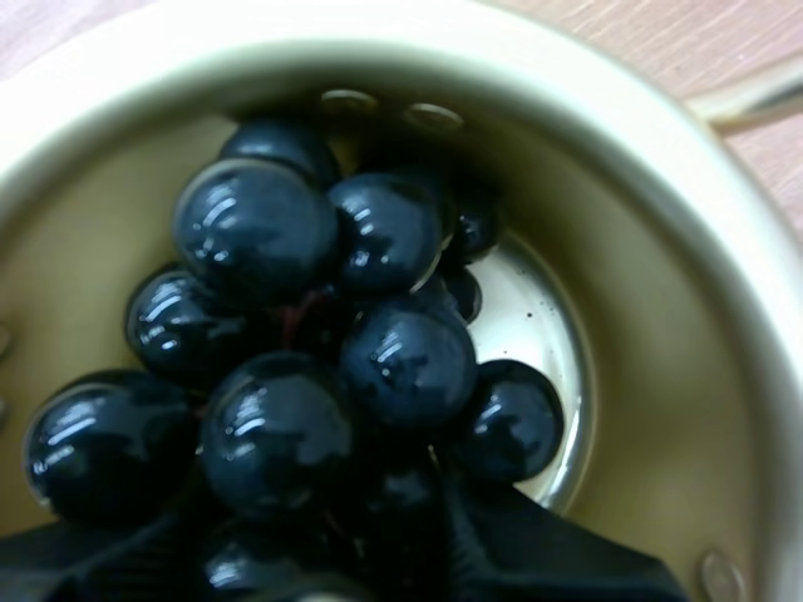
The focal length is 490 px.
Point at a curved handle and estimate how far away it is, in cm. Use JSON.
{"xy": [768, 94], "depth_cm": 12.8}
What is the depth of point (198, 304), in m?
0.08
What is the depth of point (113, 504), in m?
0.07
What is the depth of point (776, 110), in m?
0.13
